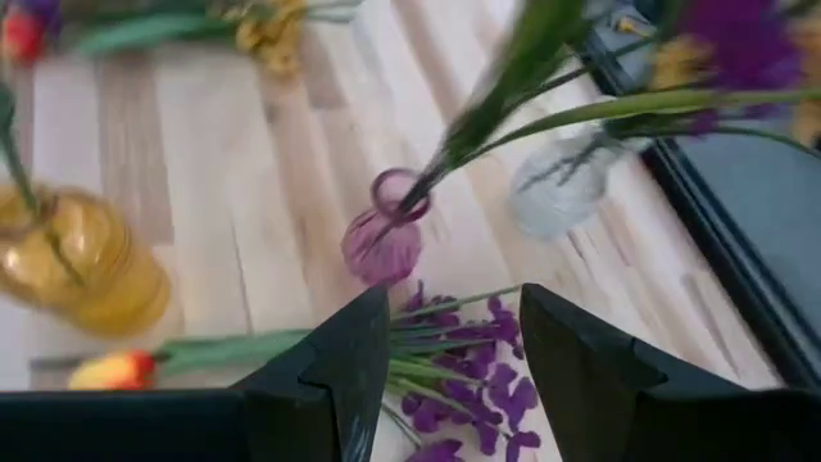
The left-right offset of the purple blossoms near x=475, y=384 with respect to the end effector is 3 centimeters right.
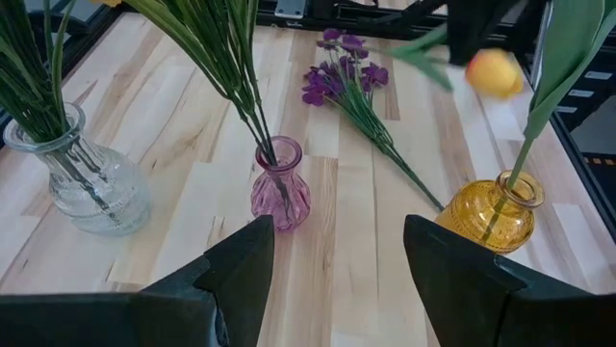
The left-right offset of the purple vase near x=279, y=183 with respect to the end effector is 4 centimeters left.
